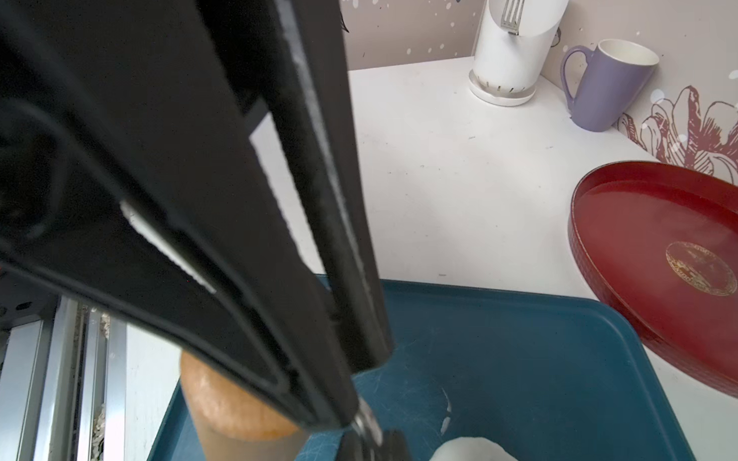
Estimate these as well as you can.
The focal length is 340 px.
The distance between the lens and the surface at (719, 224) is 42.2 centimetres.
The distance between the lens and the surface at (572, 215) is 37.6 centimetres.
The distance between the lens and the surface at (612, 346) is 29.9 centimetres.
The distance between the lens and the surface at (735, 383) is 26.2 centimetres.
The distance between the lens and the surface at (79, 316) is 29.6 centimetres.
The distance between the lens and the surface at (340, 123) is 6.8 centimetres.
